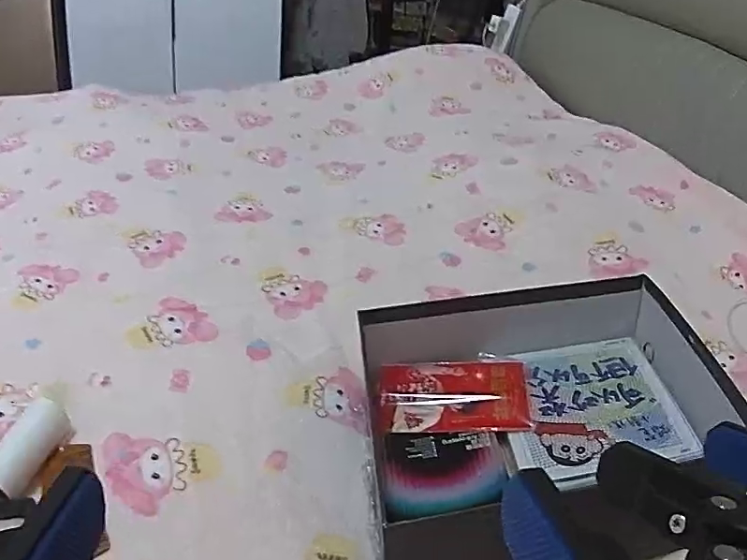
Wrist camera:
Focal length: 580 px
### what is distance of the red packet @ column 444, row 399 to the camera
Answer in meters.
Maybe 0.485 m.

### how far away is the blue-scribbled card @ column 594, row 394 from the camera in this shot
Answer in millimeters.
Maybe 458 mm.

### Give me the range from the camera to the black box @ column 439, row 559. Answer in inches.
The camera is 13.4 in from the black box @ column 439, row 559.

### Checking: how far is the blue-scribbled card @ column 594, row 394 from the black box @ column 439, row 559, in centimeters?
My estimate is 22.6 cm.

